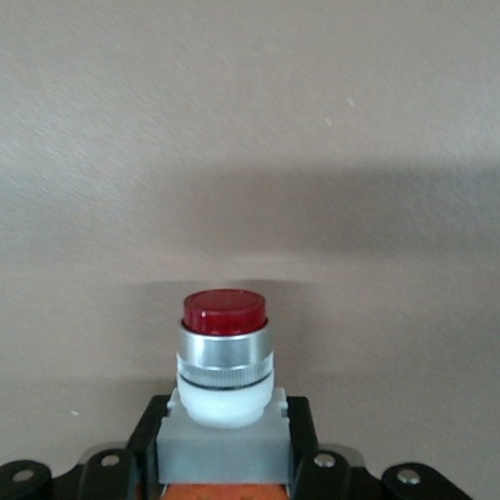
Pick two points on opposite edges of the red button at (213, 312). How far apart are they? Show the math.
Real span ~ 2.3 cm
Opposite edges: (184, 312), (265, 312)
Span in pixels = 265 - 184 = 81 px
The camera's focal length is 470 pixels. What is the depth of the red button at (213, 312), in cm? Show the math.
Distance = focal length * real span / span in pixels = 470 * 2.3 / 81 = 13.3 cm
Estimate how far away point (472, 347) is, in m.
0.173
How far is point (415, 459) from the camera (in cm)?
17.9
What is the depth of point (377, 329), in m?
0.170
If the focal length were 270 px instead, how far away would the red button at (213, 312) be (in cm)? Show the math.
Distance = focal length * real span / span in pixels = 270 * 2.3 / 81 = 7.7 cm
